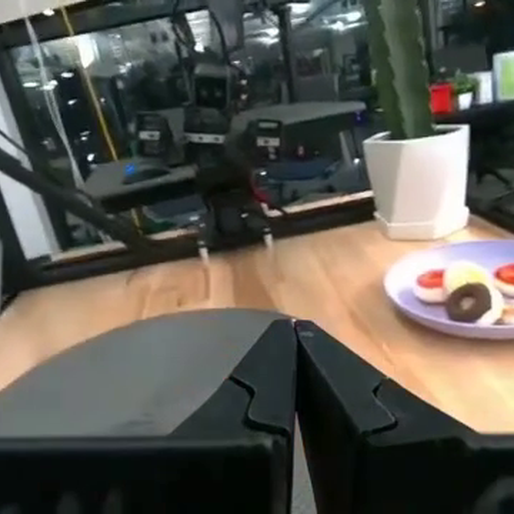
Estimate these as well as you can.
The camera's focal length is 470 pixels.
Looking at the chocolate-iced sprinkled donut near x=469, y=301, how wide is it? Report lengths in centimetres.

Around 3.8 cm.

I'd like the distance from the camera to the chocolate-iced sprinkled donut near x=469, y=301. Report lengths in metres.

Around 0.407 m.

